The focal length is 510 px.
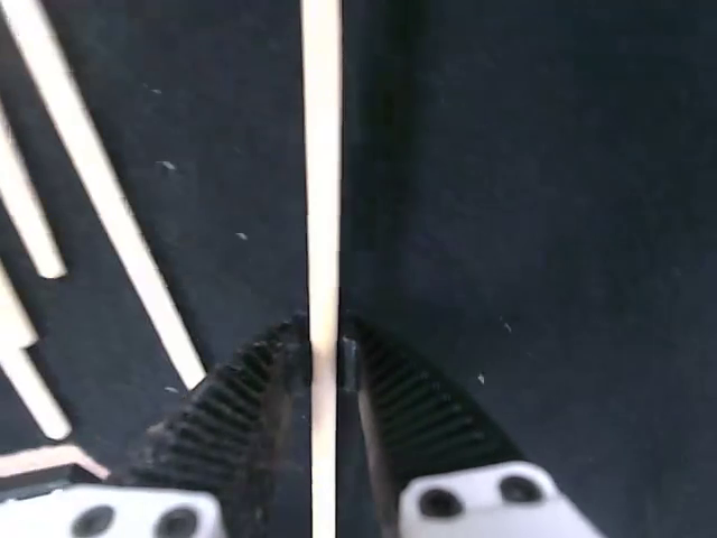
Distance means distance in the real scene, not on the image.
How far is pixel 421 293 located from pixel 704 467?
0.12 meters

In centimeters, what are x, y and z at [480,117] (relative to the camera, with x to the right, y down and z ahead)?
(2.9, -3.3, 11.6)

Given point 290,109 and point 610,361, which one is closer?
point 290,109

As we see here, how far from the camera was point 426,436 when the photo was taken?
9.1 centimetres

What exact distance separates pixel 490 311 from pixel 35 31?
0.404ft

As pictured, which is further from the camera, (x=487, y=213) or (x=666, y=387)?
(x=666, y=387)

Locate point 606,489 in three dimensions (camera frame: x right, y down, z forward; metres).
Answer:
(0.083, 0.074, 0.167)

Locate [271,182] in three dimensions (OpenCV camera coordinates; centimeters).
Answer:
(-1.9, -1.9, 12.0)

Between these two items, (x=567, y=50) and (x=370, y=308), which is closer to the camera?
(x=567, y=50)

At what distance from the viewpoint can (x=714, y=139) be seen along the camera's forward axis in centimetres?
11.9

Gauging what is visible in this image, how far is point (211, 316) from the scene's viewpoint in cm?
13.5

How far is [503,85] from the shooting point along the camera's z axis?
0.371 feet

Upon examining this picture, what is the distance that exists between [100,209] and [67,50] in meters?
0.03

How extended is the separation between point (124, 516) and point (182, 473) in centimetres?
1.1

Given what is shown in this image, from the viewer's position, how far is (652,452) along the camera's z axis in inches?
6.31

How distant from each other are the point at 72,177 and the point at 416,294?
8.8 centimetres

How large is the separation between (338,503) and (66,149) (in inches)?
5.16

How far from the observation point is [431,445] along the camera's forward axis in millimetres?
89

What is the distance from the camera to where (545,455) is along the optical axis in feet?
0.52

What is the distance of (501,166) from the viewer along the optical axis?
0.395 feet

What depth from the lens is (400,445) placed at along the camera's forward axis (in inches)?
3.54
